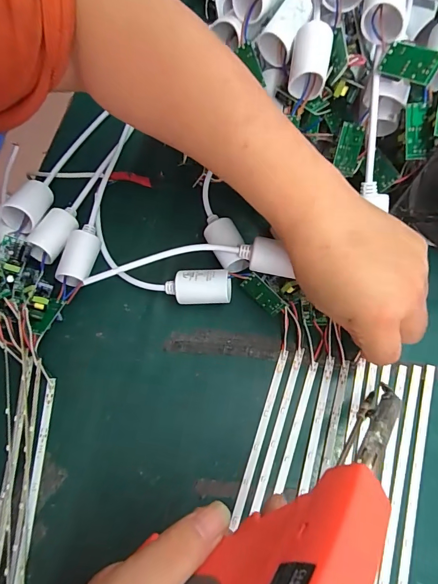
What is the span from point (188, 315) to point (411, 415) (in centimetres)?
19.2

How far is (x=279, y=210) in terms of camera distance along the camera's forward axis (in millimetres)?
232

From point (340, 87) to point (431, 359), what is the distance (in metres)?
0.23

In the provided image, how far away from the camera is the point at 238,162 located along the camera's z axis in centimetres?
23.4

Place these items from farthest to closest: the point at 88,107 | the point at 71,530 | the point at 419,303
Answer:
the point at 88,107 > the point at 71,530 > the point at 419,303

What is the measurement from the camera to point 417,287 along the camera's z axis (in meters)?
0.22

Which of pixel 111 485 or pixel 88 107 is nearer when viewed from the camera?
pixel 111 485

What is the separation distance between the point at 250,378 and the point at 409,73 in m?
0.24

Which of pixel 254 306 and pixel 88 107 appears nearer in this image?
pixel 254 306

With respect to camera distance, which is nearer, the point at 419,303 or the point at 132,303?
the point at 419,303

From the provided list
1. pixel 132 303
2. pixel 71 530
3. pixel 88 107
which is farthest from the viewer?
pixel 88 107

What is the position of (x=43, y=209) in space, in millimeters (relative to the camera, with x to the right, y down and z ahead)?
(-153, -72, 323)

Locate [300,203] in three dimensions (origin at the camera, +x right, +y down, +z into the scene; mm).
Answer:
(50, -54, 226)

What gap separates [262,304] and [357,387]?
0.10 m

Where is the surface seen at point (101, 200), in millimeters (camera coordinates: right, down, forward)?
(-110, -86, 347)

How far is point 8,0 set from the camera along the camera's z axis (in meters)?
0.21

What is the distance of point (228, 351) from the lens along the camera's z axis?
304 mm

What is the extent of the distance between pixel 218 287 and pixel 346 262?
0.11 meters

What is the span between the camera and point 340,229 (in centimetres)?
22.6

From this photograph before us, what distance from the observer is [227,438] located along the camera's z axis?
0.919 ft

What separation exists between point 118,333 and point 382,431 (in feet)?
0.69

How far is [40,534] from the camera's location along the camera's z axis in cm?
25.9

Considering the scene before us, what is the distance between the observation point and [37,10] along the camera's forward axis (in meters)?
0.22
